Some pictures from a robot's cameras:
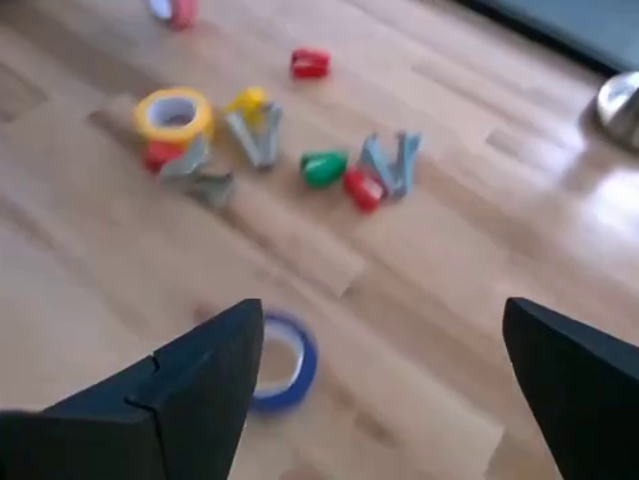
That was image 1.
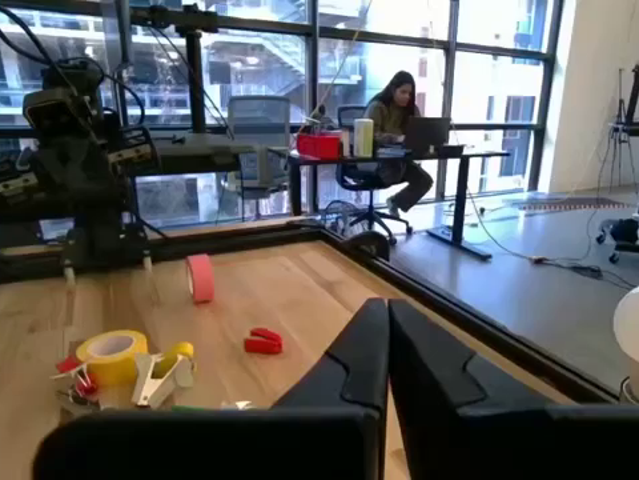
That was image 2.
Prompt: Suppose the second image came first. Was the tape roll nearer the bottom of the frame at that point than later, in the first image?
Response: Yes.

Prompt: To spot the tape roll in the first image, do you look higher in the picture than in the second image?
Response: Yes.

